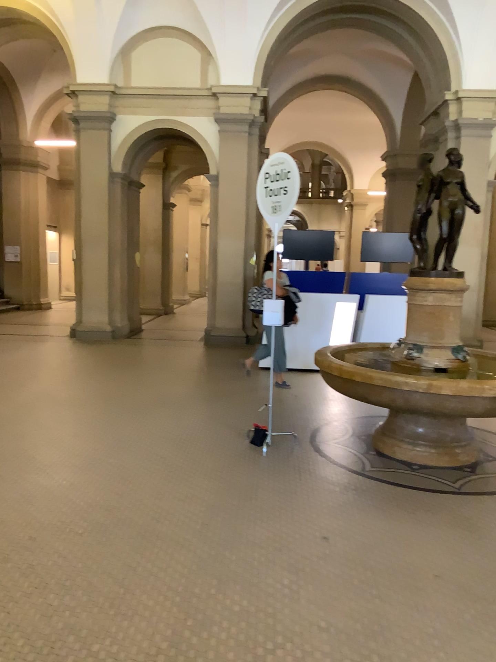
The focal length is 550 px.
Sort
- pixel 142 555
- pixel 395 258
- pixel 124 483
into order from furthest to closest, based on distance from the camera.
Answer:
pixel 395 258, pixel 124 483, pixel 142 555

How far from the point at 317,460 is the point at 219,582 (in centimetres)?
182

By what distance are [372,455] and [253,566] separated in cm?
190

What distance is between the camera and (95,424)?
16.4 ft

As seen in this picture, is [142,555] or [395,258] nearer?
[142,555]

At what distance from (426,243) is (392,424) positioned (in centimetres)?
156

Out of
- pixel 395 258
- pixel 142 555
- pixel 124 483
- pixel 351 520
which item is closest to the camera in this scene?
pixel 142 555

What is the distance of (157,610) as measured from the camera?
8.13ft

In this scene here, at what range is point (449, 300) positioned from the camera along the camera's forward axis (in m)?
4.57

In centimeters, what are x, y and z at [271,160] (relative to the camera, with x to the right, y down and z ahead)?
(21, -138, 464)

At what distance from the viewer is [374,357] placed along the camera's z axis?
184 inches

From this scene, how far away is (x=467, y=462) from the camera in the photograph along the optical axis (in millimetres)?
4277

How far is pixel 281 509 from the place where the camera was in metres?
3.53

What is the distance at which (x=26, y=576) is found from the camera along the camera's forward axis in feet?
8.82

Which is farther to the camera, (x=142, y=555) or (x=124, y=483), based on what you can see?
(x=124, y=483)

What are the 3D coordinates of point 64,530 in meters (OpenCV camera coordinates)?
(-1.05, 1.18, 3.15)

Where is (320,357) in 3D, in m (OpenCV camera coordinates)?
(0.62, 0.28, 4.62)

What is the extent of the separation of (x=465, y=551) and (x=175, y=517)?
5.54 ft

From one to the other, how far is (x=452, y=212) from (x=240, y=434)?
2656mm

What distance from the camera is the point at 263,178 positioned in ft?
15.5

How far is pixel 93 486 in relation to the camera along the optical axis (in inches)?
148

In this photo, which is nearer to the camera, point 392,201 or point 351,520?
point 351,520

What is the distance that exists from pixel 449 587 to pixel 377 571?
0.35 meters
